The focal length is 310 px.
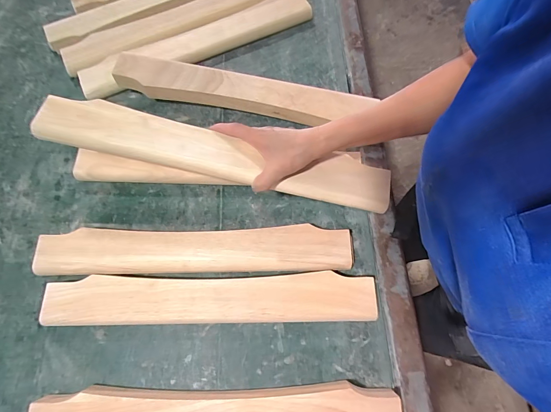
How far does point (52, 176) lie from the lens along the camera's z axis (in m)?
0.547

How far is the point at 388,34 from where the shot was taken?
5.036 feet

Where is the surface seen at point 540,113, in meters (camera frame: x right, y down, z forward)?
(0.144, -0.051, 0.166)

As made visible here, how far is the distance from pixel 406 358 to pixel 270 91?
0.487m

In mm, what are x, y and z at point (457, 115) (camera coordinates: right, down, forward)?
(128, -63, 214)

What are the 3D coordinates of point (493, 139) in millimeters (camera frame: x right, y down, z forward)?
(133, -41, 186)

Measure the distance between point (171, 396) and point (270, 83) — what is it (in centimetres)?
52.1

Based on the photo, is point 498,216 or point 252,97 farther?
point 252,97

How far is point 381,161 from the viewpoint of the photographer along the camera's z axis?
22.28 inches

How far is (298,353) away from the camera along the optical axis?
44.9 centimetres

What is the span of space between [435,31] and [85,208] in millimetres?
1770

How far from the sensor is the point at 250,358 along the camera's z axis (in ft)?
1.468

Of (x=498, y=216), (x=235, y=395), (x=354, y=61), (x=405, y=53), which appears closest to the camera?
(x=498, y=216)

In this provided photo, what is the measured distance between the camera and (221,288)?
453 millimetres

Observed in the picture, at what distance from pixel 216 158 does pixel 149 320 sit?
0.838ft

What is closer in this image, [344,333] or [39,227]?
[344,333]

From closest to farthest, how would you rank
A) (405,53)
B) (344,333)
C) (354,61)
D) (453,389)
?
(344,333)
(354,61)
(453,389)
(405,53)

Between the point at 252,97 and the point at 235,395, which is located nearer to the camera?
the point at 235,395

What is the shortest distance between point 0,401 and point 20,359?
5.5 centimetres

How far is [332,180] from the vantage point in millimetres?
420

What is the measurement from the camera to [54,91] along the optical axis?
2.002ft

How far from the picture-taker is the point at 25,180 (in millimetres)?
545

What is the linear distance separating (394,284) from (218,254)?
280mm
